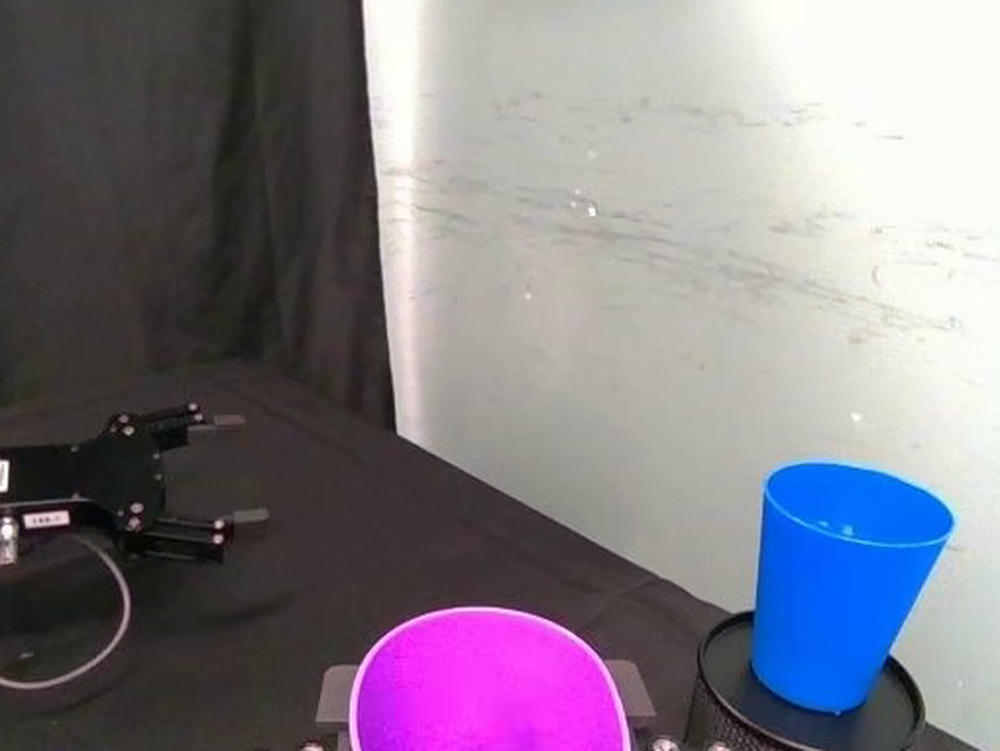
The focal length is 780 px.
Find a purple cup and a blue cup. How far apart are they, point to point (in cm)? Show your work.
Purple cup: pixel (490, 722), depth: about 16.7 cm
Blue cup: pixel (851, 545), depth: about 25.6 cm
Offset in the image plane: about 13.1 cm
Depth offset = 25.6 - 16.7 = 8.9 cm
Total distance = sqrt(offset in the image plane^2 + depth offset^2) = sqrt(13.1^2 + 8.9^2) = 15.8 cm
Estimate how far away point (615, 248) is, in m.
0.840
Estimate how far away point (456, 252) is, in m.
1.035
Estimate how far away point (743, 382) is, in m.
0.767
